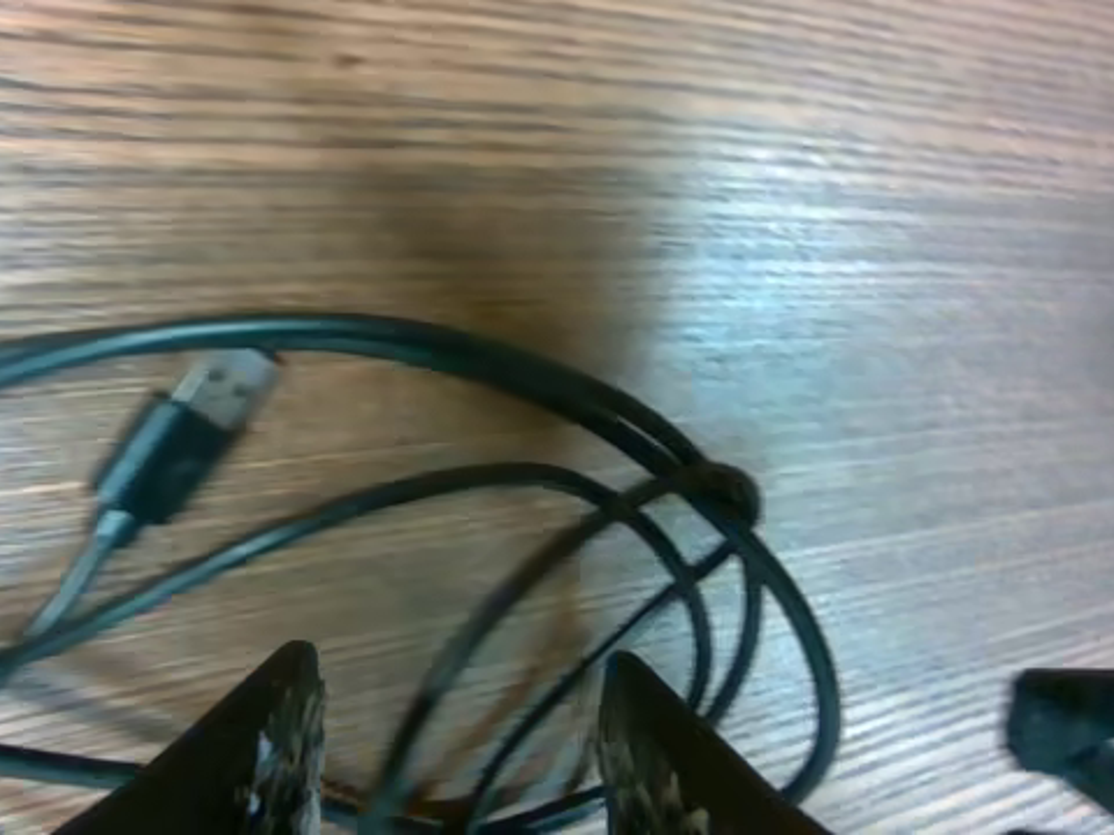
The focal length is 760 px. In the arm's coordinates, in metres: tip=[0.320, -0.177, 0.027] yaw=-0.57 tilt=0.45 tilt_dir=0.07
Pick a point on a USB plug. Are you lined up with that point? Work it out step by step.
USB plug: at (186, 425)
Where the gripper would land: (380, 569)
Gap right in the image ≈ -0.031 m
Gap up in the image ≈ 0.028 m
Image right, in the arm's axes = (cos(yaw), sin(yaw)) = (cos(-0.57), sin(-0.57)) = (0.842, -0.540)
Image up, in the arm's axes = (-sin(yaw), cos(yaw)) = (0.540, 0.842)
Move = gap right · image right + gap up · image up = -0.031 · (0.842, -0.540) + 0.028 · (0.540, 0.842) = (-0.011, 0.040) m
New position = tip + move = (0.320, -0.177) + (-0.011, 0.040) = (0.309, -0.137) m
Length of the move = √((-0.011)² + 0.040²) = 0.041 m
Lined up (within 0.02 m)? 0.041 ≥ 0.02, so no
